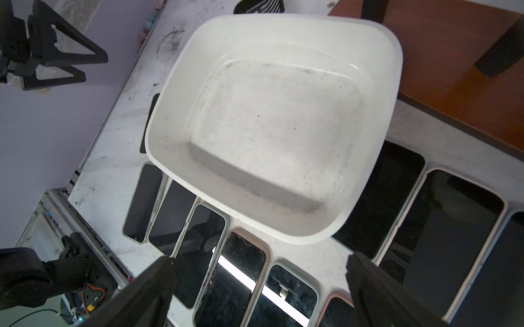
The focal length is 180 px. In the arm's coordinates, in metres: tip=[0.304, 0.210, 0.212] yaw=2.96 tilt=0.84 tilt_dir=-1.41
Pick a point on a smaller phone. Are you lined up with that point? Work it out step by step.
Smaller phone: at (224, 302)
Going straight down, the gripper lands at: (297, 244)
Error right in the image ≈ -0.128 m
Error up in the image ≈ -0.088 m
Image right, in the arm's axes = (cos(yaw), sin(yaw)) = (cos(2.96), sin(2.96)) = (-0.984, 0.181)
Image up, in the arm's axes = (-sin(yaw), cos(yaw)) = (-0.181, -0.984)
Move = error right × image right + error up × image up = -0.128 × (-0.984, 0.181) + (-0.088) × (-0.181, -0.984) = (0.142, 0.063) m
Goal = tip + move = (0.304, 0.210) + (0.142, 0.063) = (0.446, 0.273) m
Distance to move = √(0.142² + 0.063²) = 0.155 m
Lined up (within 0.02 m)? 0.155 ≥ 0.02, so no
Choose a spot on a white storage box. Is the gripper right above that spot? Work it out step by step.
White storage box: at (273, 110)
Going straight down, the gripper lands at: (297, 244)
Error right in the image ≈ -0.043 m
Error up in the image ≈ 0.203 m
Image right, in the arm's axes = (cos(yaw), sin(yaw)) = (cos(2.96), sin(2.96)) = (-0.984, 0.181)
Image up, in the arm's axes = (-sin(yaw), cos(yaw)) = (-0.181, -0.984)
Move = error right × image right + error up × image up = -0.043 × (-0.984, 0.181) + 0.203 × (-0.181, -0.984) = (0.006, -0.208) m
Goal = tip + move = (0.304, 0.210) + (0.006, -0.208) = (0.310, 0.002) m
Distance to move = √(0.006² + (-0.208)²) = 0.208 m
Lined up (within 0.02 m)? 0.208 ≥ 0.02, so no
